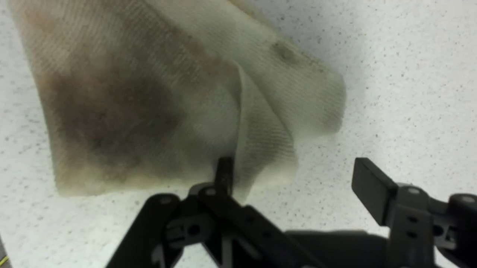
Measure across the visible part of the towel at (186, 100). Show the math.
Actual size ≈ 17.6 cm
Edges: (40, 100), (344, 100)
Size in pixels = 344 − 40 = 304 px
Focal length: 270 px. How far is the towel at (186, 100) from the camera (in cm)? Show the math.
Depth = focal length × actual size / size in pixels = 270 × 17.6 / 304 = 15.6 cm
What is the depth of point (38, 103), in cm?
13.9
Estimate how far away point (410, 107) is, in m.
0.22
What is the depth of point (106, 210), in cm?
15.4
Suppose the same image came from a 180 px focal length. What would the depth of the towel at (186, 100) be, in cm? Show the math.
Depth = focal length × actual size / size in pixels = 180 × 17.6 / 304 = 10.4 cm
